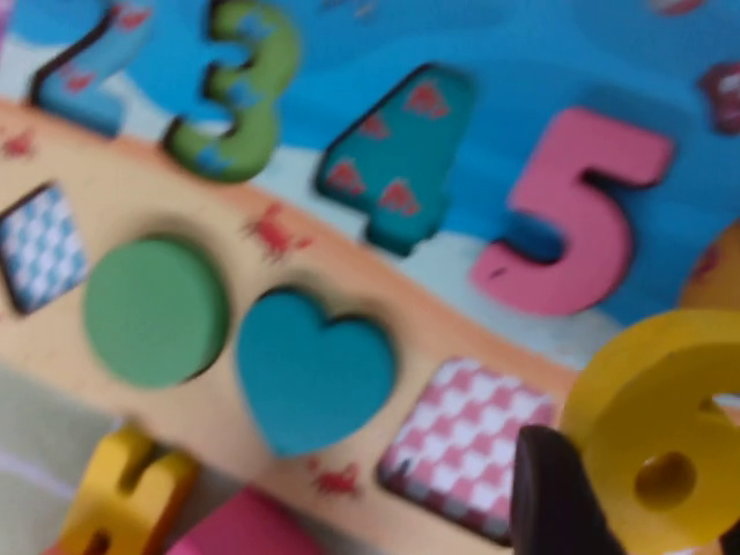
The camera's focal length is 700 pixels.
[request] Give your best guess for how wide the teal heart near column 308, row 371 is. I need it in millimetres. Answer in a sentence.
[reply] The teal heart near column 308, row 371 is approximately 33 mm in width.
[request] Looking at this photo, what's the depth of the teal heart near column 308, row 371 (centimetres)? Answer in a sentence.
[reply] The distance between the lens and the teal heart near column 308, row 371 is 14.2 cm.
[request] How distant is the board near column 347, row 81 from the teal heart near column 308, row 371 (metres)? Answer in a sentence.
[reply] Measured in 3D, the distance from the teal heart near column 308, row 371 to the board near column 347, row 81 is 0.059 m.
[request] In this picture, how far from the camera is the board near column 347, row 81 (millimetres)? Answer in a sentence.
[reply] Seen from the camera, the board near column 347, row 81 lies at a depth of 140 mm.
